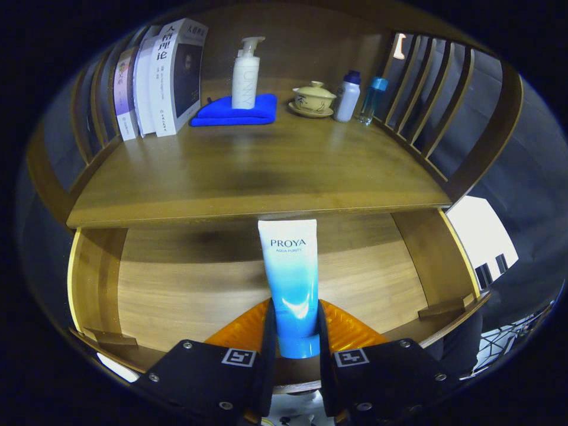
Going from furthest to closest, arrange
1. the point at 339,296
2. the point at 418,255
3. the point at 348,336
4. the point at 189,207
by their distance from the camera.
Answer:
the point at 418,255
the point at 339,296
the point at 189,207
the point at 348,336

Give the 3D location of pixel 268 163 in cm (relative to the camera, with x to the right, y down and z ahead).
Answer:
(-1.8, -6.5, 21.3)

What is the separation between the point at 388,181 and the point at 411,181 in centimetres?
4.8

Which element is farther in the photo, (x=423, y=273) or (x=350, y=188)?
(x=423, y=273)

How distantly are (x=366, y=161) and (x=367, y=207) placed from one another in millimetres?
102

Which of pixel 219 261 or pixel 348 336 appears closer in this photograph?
pixel 348 336

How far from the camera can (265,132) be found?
26.4 cm

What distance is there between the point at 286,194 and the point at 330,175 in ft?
0.204

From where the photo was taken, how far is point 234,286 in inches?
8.64

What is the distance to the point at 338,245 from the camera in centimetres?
27.5

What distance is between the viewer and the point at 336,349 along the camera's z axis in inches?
2.66

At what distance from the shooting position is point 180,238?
10.01 inches

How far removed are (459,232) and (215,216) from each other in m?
0.313

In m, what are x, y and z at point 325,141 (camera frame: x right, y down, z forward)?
(0.059, -0.123, 0.265)

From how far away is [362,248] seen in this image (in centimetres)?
27.4

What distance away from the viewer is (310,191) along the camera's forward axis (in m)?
0.187

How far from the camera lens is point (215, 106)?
0.277 metres

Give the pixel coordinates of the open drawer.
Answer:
[95,284]
